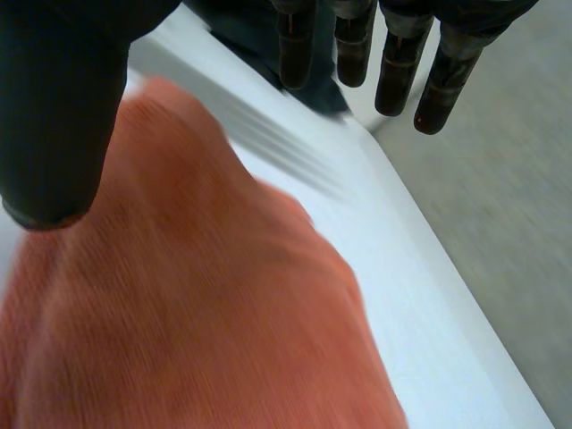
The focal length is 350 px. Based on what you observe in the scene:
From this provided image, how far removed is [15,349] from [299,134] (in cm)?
38.4

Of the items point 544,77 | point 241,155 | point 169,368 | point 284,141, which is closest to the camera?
point 169,368

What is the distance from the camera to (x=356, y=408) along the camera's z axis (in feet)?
0.670

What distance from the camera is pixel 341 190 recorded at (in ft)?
1.421

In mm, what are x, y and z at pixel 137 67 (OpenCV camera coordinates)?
(-119, -117, 285)

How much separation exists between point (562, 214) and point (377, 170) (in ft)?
0.977

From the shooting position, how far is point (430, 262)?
52.8 cm

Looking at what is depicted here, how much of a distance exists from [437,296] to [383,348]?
0.213 meters

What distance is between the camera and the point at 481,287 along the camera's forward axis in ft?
1.971

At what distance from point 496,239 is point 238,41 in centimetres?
53.2

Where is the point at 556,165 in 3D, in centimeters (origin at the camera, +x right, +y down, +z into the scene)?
(45.5, -7.6, 57.9)

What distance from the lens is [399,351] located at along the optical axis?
28.7 cm

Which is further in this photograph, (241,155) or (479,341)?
(479,341)

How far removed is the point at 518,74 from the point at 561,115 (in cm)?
13.1

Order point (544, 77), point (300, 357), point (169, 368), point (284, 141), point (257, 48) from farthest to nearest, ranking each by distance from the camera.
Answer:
1. point (544, 77)
2. point (257, 48)
3. point (284, 141)
4. point (300, 357)
5. point (169, 368)

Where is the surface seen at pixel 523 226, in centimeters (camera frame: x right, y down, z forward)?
(40.4, 2.5, 58.6)

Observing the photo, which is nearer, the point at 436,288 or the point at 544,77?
the point at 436,288

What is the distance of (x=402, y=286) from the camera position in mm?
380

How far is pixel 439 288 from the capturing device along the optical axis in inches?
18.79

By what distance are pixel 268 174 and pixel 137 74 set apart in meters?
0.135

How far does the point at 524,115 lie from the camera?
0.644m

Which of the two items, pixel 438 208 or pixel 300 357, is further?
pixel 438 208

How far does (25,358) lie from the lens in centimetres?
11.7
